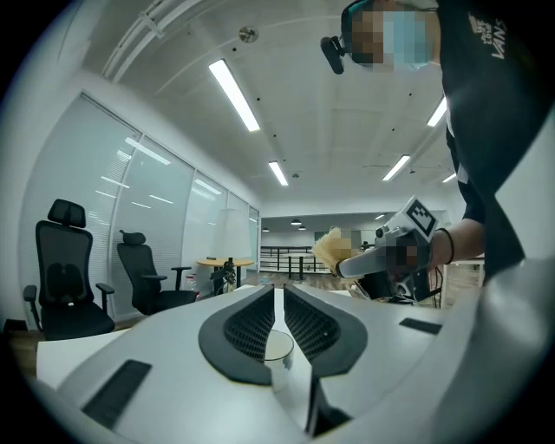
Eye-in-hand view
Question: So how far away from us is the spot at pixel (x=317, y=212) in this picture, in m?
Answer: Its depth is about 4.904 m.

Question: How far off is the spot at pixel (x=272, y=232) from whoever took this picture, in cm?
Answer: 559.5 cm, roughly.

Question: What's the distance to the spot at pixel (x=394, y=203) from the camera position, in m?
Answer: Looks like 4.257 m.

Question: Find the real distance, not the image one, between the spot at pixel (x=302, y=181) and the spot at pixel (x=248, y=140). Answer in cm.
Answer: approx 283.3 cm

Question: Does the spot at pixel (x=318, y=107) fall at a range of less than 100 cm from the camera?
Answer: No.

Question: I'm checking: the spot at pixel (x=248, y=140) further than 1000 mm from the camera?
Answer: Yes.

